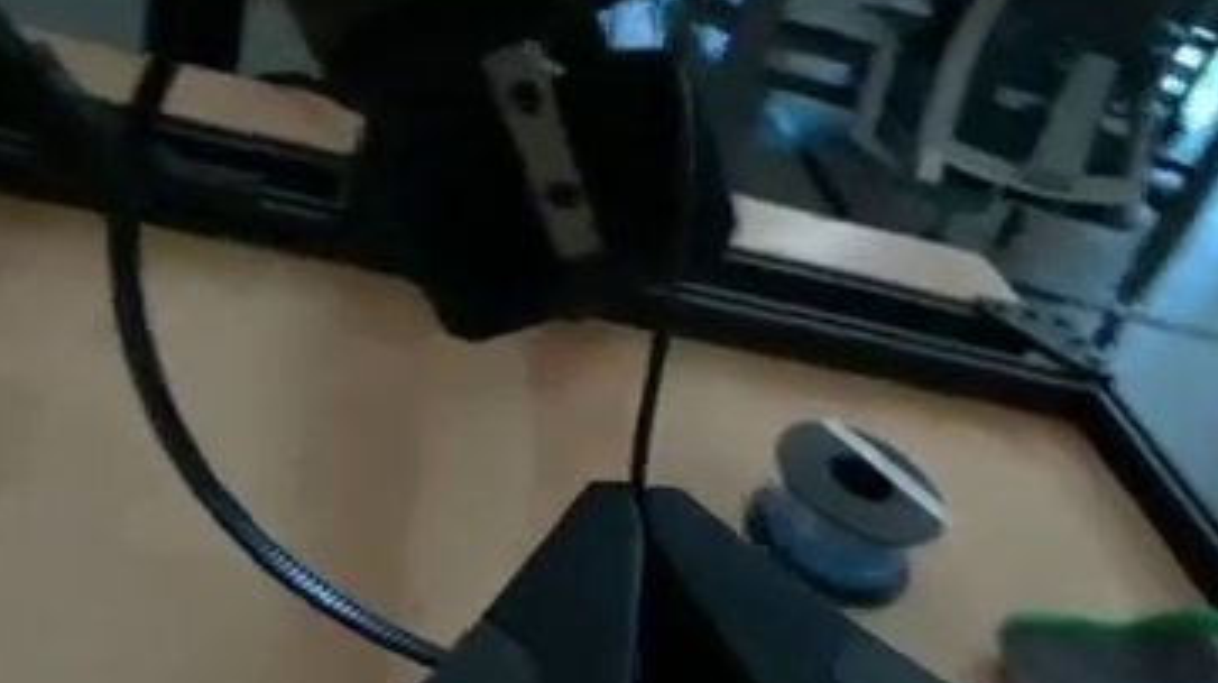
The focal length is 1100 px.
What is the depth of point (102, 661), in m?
0.293
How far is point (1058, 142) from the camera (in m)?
2.177
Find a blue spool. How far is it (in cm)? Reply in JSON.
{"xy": [846, 509], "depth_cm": 39.1}
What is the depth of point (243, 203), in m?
0.481
